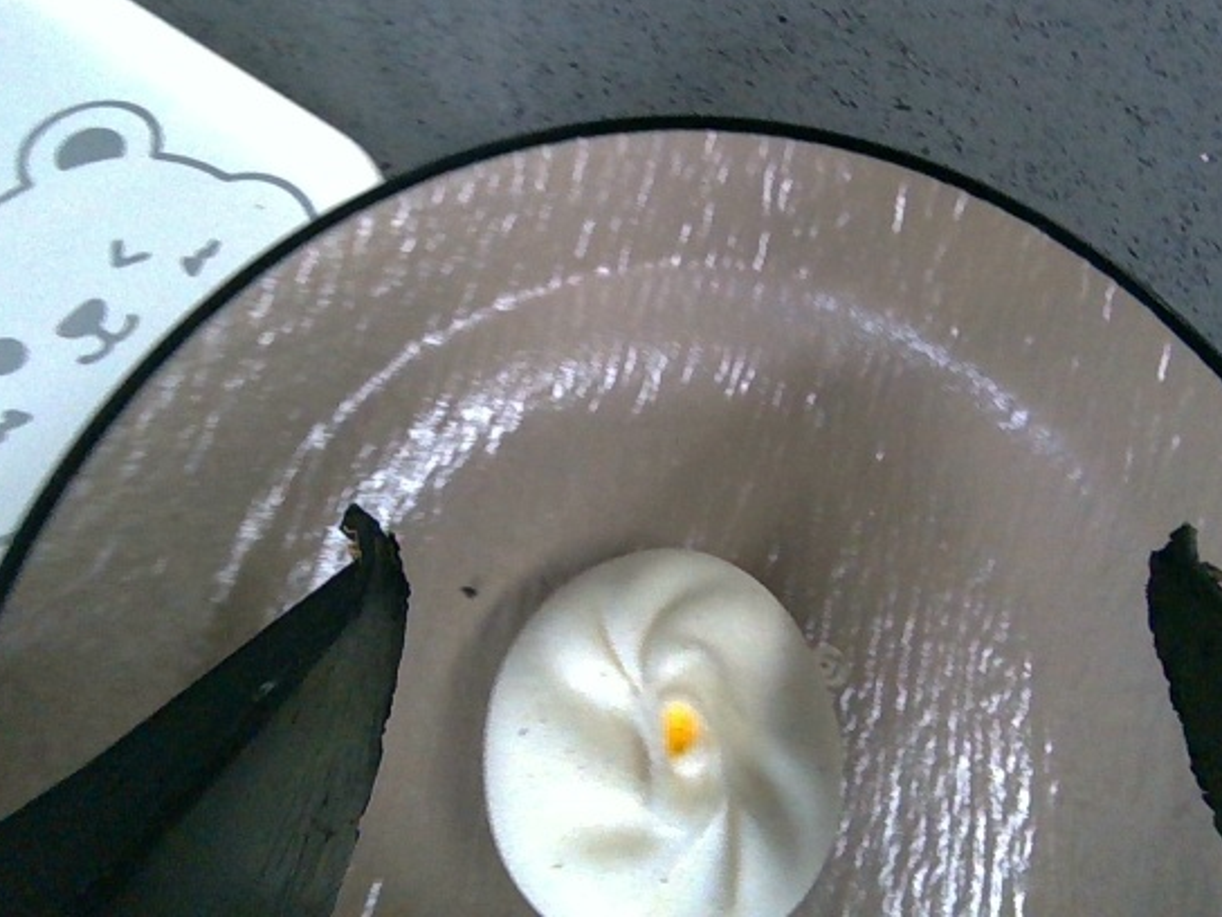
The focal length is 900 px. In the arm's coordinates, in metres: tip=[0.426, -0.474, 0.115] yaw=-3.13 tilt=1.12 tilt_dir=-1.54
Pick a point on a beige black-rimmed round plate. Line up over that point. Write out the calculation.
Beige black-rimmed round plate: at (865, 336)
Going straight down, the gripper lands at: (749, 671)
Offset right in the image ≈ 0.027 m
Offset up in the image ≈ 0.070 m
Image right, in the arm's axes = (cos(yaw), sin(yaw)) = (cos(-3.13), sin(-3.13)) = (-1.000, -0.012)
Image up, in the arm's axes = (-sin(yaw), cos(yaw)) = (0.012, -1.000)
Move = offset right × image right + offset up × image up = 0.027 × (-1.000, -0.012) + 0.070 × (0.012, -1.000) = (-0.026, -0.070) m
New position = tip + move = (0.426, -0.474) + (-0.026, -0.070) = (0.400, -0.544) m
Length of the move = √((-0.026)² + (-0.070)²) = 0.075 m
Already lined up (within 0.02 m)? 0.075 ≥ 0.02, so no
